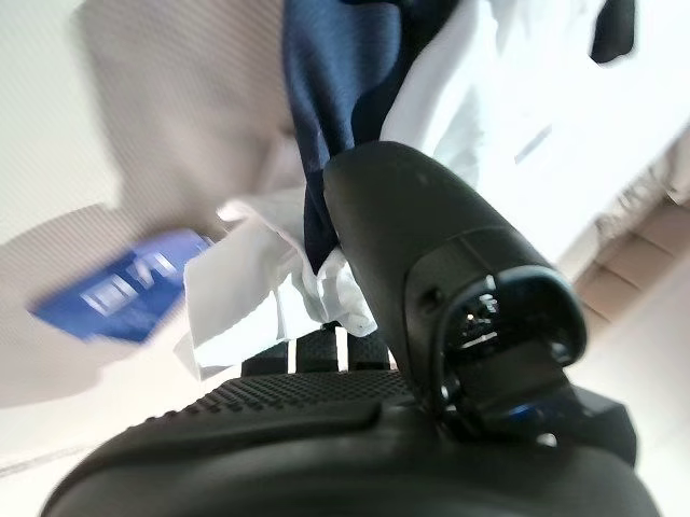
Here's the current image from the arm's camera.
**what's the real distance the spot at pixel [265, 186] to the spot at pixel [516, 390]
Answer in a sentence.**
The distance separating the spot at pixel [265, 186] and the spot at pixel [516, 390] is roughly 0.19 m.

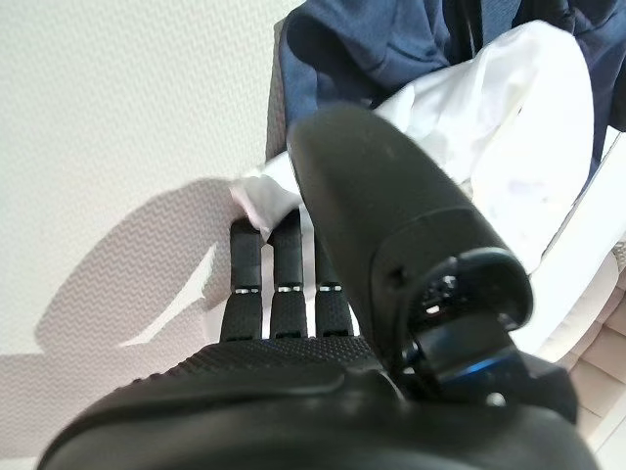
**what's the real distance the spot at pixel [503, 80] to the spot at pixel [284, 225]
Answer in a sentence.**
The distance separating the spot at pixel [503, 80] and the spot at pixel [284, 225] is roughly 0.11 m.

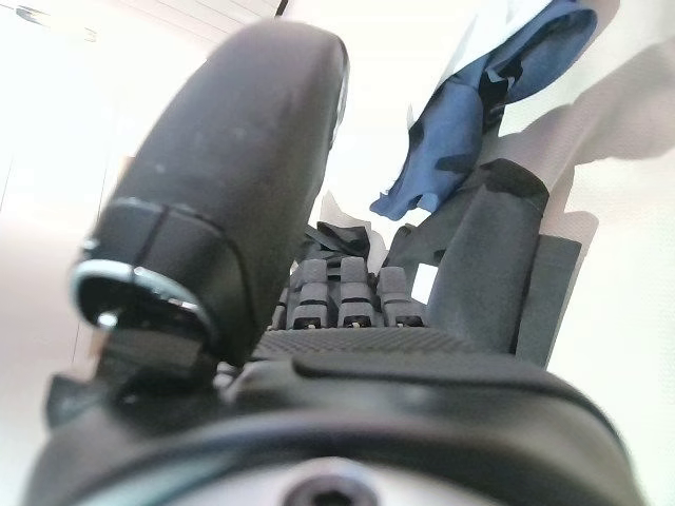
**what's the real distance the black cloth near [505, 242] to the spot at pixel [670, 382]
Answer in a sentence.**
The distance separating the black cloth near [505, 242] and the spot at pixel [670, 382] is roughly 0.13 m.

